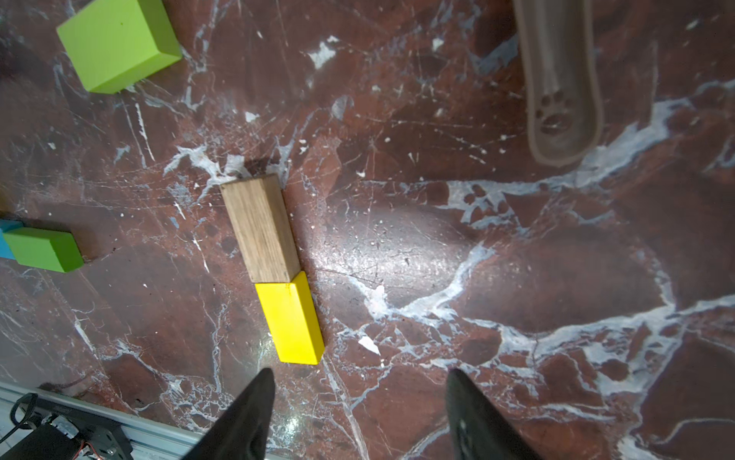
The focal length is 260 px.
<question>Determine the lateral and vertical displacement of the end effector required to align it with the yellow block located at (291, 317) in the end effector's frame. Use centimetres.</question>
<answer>The in-plane displacement from the gripper axis to the yellow block located at (291, 317) amounts to 4.5 centimetres to the left and 3.2 centimetres down.</answer>
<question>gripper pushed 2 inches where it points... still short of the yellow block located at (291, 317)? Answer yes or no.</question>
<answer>yes</answer>
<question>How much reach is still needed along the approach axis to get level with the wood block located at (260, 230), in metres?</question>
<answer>0.070 metres in the pointing direction.</answer>
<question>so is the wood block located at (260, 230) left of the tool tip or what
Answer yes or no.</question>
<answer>yes</answer>
